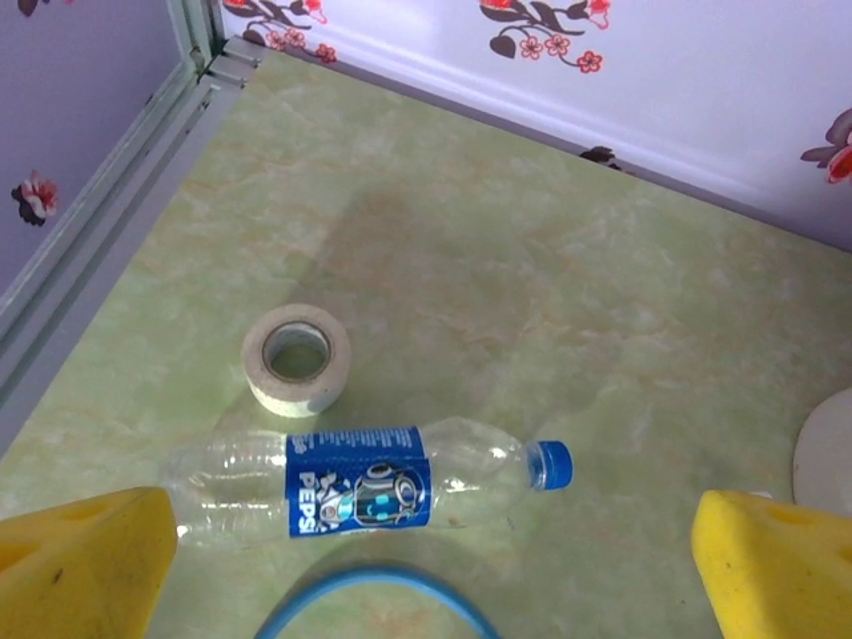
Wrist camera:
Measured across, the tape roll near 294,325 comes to 65 mm.
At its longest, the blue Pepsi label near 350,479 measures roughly 78 mm.
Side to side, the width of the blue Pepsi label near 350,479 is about 53 mm.
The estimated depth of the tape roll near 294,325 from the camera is 337 mm.
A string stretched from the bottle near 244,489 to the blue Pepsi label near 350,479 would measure 82 mm.
